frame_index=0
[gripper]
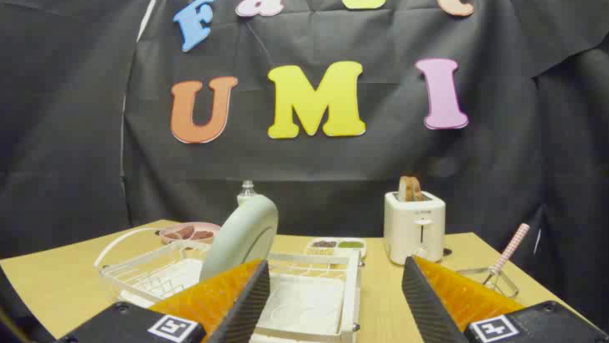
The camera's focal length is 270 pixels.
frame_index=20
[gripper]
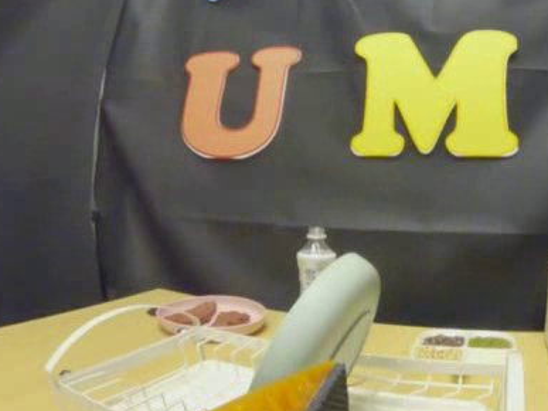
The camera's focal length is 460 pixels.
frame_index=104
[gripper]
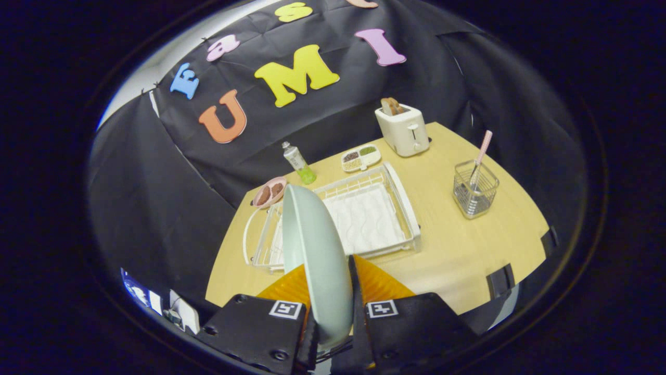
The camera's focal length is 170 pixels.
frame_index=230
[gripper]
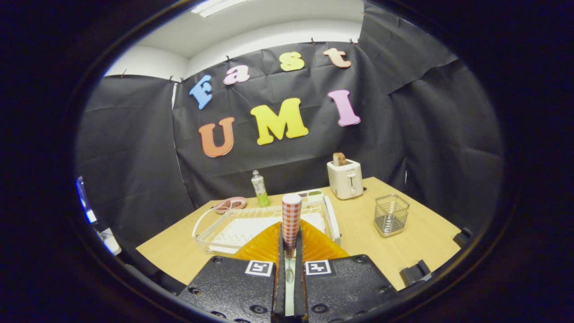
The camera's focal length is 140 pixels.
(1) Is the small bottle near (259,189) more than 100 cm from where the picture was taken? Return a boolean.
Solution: false
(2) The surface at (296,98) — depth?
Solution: ~91.0 cm
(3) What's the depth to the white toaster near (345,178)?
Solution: ~59.5 cm
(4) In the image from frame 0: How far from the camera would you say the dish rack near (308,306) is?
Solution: ~38.5 cm
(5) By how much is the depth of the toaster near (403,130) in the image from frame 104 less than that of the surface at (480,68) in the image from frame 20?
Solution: 34.9 cm
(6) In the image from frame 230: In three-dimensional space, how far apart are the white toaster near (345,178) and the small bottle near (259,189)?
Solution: ~41.6 cm
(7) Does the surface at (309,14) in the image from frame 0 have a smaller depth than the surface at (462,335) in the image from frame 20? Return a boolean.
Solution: false
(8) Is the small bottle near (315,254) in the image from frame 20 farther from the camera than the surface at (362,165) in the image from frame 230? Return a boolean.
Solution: false
